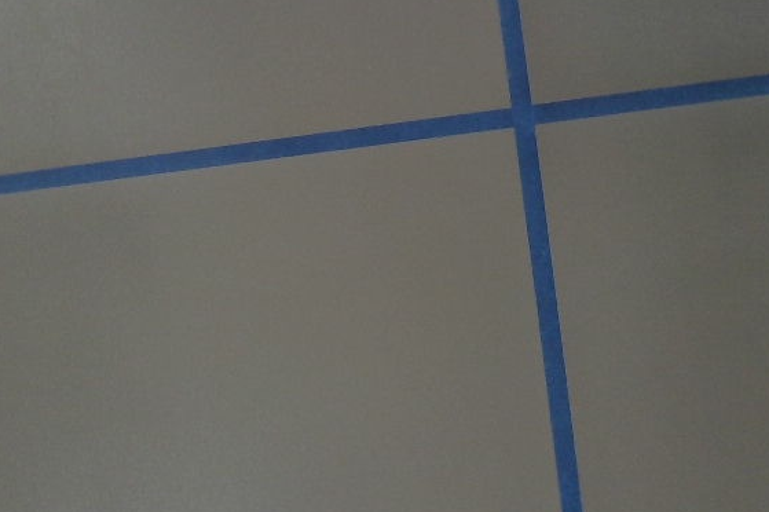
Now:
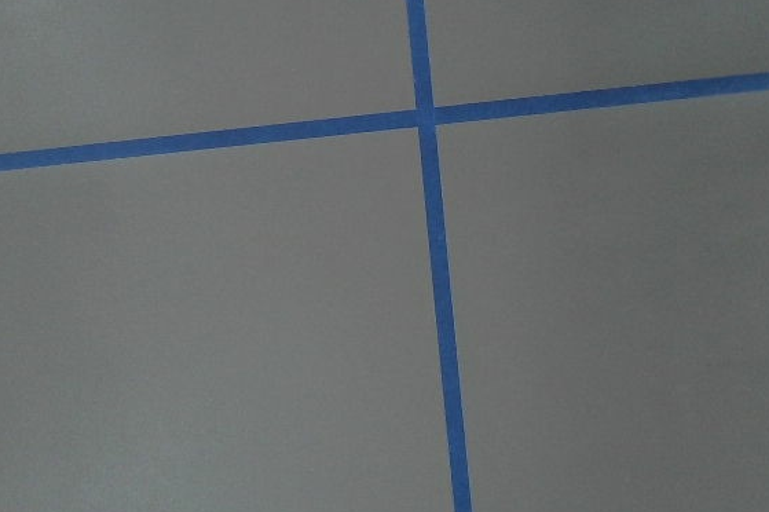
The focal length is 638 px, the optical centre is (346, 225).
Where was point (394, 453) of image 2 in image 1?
[497, 507]
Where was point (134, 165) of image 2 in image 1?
[188, 180]
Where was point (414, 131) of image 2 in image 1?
[510, 132]
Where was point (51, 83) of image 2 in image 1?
[93, 89]
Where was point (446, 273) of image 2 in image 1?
[552, 294]
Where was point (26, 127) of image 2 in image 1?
[65, 140]
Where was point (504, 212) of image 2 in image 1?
[617, 223]
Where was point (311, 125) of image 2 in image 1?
[391, 130]
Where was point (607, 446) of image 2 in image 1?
[748, 493]
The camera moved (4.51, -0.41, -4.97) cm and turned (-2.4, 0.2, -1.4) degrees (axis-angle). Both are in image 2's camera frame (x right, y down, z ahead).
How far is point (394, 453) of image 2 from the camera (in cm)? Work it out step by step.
In image 1: (497, 507)
Lens distortion: small
With the camera's turn undone = (497, 507) rotated by (2.4, -0.2, 1.4) degrees = (486, 479)
Disparity in x = 486 - 394 = 92 px
Pixels from centre = 486 - 346 = 140 px
Depth = (focal length * move right - pixels from centre * move ahead) / disparity = (638 * 4.51 - 140 * (-4.97)) / 92 = (2877.38 - (-695.8)) / 92 = 3573.18 / 92 = 38.8 cm
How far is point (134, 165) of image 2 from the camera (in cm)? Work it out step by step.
In image 1: (188, 180)
Lens distortion: small
With the camera's turn undone = (188, 180) rotated by (2.4, -0.2, 1.4) degrees = (186, 149)
Disparity in x = 186 - 134 = 52 px
Pixels from centre = 186 - 346 = -160 px
Depth = (focal length * move right - pixels from centre * move ahead) / disparity = (638 * 4.51 - (-160) * (-4.97)) / 52 = (2877.38 - 795.2) / 52 = 2082.18 / 52 = 40.0 cm
